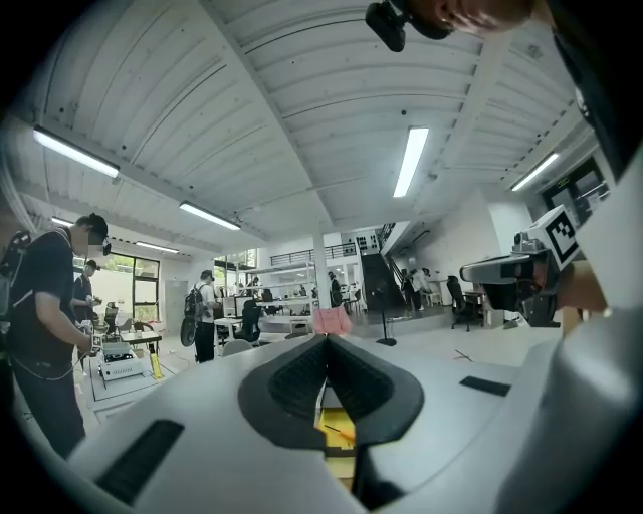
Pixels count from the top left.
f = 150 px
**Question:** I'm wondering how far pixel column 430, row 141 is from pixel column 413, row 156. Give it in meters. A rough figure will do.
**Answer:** Roughly 0.61 meters.

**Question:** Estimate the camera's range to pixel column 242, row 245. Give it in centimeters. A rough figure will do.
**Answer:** I'd estimate 430 centimeters.

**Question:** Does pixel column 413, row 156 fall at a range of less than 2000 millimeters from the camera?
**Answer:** Yes

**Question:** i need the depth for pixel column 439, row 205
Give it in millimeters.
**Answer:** About 3070 millimeters.

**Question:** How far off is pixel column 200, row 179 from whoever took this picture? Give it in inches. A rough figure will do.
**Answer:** Depth: 68 inches.

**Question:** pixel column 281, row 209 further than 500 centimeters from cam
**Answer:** No

